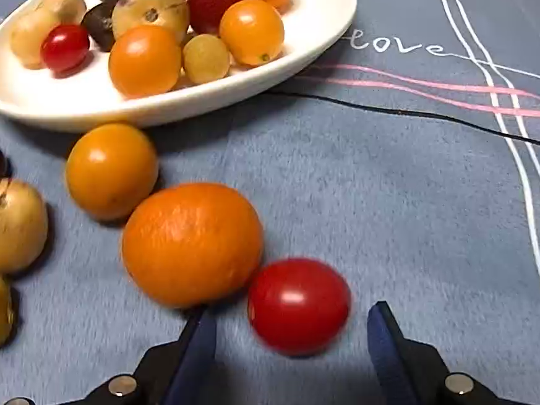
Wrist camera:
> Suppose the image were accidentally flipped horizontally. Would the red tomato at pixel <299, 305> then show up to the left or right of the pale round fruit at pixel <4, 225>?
left
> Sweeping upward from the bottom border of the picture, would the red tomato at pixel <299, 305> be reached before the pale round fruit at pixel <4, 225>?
yes
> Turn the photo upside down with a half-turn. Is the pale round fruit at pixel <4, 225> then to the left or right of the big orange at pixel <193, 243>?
right
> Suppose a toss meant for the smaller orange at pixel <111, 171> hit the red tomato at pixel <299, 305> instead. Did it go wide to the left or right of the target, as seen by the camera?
right
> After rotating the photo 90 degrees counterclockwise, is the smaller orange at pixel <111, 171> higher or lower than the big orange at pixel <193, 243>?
lower
